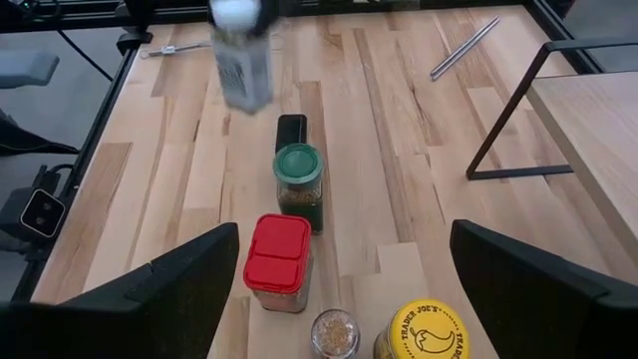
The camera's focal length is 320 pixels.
[request] the depth at the spot at pixel <412, 92>?
[reply] 49.2 cm
[request] nearer the camera? the spot at pixel <300, 54> or the spot at pixel <379, 179>
[reply] the spot at pixel <379, 179>
[request] Give me the range from the camera to the spot at pixel <569, 47>.
[reply] 24.9 cm
[request] which is deeper the spot at pixel <337, 219> or the spot at pixel <512, 295>
[reply] the spot at pixel <337, 219>
[request] If I'm looking through this camera, how far away is the spot at pixel <514, 223>?
[reply] 36.5 cm
[request] Find the distance between the spot at pixel <300, 54> and the spot at pixel <337, 219>.
[reply] 32.2 cm
[request] The spot at pixel <569, 47> to the spot at pixel <412, 92>, how far?
[reply] 25.0 cm
